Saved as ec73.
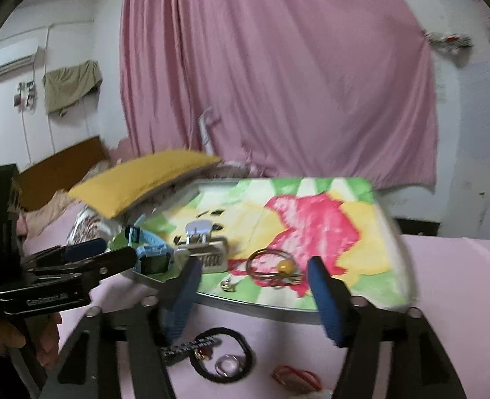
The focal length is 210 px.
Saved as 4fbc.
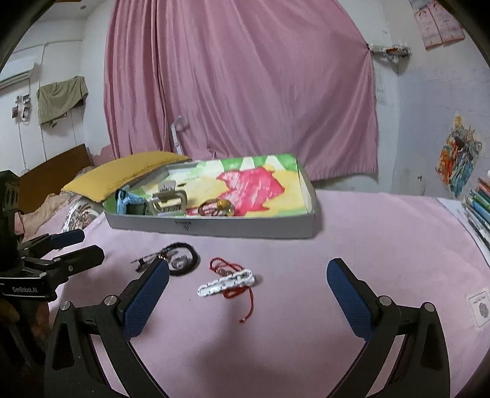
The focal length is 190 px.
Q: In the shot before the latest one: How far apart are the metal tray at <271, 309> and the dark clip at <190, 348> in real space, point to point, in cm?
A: Just about 8.0 centimeters.
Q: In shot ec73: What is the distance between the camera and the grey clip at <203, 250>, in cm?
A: It's 21.7 centimeters away.
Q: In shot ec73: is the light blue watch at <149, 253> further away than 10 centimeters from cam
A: Yep.
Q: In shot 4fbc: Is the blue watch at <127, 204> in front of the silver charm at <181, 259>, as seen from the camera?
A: Nope.
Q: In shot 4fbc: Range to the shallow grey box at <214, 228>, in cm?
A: Estimated at 23.2 centimeters.
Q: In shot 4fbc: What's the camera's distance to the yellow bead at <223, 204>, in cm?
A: Looks like 27.1 centimeters.
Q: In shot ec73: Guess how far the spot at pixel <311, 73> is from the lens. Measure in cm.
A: It's 96.9 centimeters away.
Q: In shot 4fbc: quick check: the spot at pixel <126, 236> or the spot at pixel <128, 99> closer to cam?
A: That's the spot at pixel <126, 236>.
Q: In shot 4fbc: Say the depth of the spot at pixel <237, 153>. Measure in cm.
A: Maybe 142.1 centimeters.
